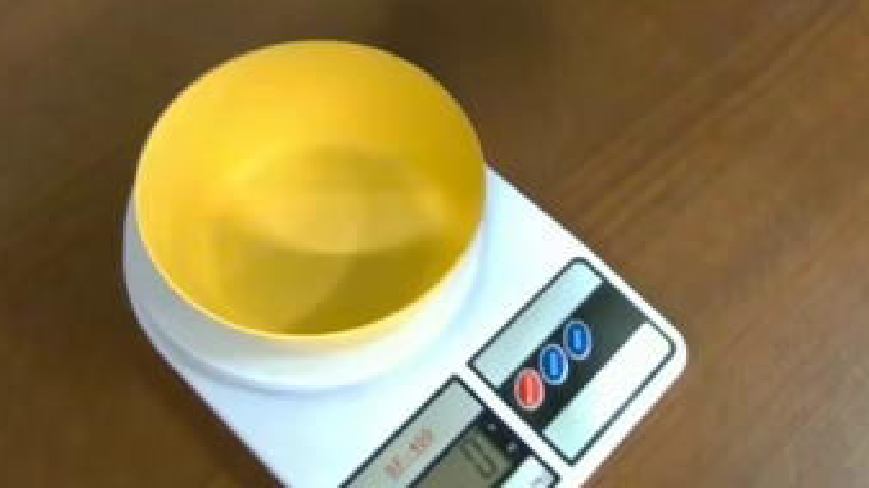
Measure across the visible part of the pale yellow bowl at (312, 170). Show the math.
True span: about 11.3 cm
Edges: (288, 343), (331, 43)
Apparent span = sqrt((331 - 288)^2 + (343 - 43)^2) = 303 px
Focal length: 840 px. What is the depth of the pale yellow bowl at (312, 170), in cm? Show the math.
Distance = focal length * true span / apparent span = 840 * 11.3 / 303 = 31.3 cm
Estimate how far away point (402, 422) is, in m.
0.313
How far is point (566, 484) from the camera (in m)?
0.312
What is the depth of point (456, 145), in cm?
30.4
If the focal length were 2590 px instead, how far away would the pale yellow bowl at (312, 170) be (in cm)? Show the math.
Distance = focal length * true span / apparent span = 2590 * 11.3 / 303 = 96.6 cm
